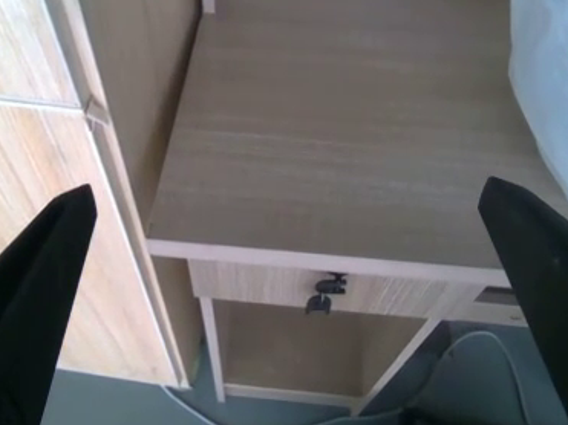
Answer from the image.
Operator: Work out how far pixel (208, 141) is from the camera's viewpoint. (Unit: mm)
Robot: about 495 mm
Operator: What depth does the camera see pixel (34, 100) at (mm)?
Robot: about 355 mm
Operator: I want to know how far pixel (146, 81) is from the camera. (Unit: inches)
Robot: about 18.3 in
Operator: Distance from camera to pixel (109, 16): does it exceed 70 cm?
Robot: no
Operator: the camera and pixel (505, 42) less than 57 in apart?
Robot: yes
